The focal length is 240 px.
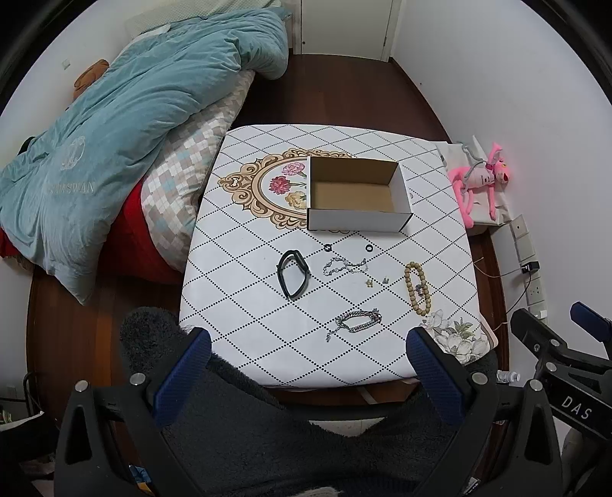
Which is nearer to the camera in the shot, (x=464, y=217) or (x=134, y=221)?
(x=134, y=221)

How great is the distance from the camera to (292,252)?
38.2cm

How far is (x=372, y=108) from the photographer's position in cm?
128.0

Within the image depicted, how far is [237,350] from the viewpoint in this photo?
0.344 m

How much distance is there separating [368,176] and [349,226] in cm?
12.7

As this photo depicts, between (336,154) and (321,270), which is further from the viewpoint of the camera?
(336,154)

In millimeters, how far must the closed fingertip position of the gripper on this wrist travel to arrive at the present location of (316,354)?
244

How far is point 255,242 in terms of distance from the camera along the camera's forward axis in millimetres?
413

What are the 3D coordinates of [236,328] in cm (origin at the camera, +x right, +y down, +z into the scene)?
(-11.5, 11.4, 35.7)

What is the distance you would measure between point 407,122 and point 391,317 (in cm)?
141.4

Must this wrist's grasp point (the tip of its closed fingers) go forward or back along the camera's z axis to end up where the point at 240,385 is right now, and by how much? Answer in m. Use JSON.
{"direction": "forward", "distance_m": 0.172}

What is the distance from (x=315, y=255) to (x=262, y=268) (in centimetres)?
9.5

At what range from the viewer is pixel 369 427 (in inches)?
12.22

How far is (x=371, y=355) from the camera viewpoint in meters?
0.345

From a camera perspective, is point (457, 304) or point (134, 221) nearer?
point (457, 304)

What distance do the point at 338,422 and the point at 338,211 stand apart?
351mm

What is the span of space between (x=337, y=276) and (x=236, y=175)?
0.304m

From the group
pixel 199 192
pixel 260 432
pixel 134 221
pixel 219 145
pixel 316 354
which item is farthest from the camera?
pixel 219 145

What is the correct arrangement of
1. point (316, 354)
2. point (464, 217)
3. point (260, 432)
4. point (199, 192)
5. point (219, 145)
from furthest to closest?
point (464, 217) > point (219, 145) > point (199, 192) > point (316, 354) > point (260, 432)

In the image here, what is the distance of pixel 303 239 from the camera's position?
417mm

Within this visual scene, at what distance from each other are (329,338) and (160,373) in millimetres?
313

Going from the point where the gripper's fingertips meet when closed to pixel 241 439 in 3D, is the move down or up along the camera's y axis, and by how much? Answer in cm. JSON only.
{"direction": "down", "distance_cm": 19.7}

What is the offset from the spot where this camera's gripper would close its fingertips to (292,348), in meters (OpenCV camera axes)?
(-0.023, 0.106, 0.217)

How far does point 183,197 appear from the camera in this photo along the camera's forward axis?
440 millimetres

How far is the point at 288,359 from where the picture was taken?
341mm

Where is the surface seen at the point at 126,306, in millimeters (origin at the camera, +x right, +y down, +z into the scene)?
(-803, 212, 791)

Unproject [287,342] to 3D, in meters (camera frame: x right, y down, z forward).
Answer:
(-0.032, 0.132, 0.351)
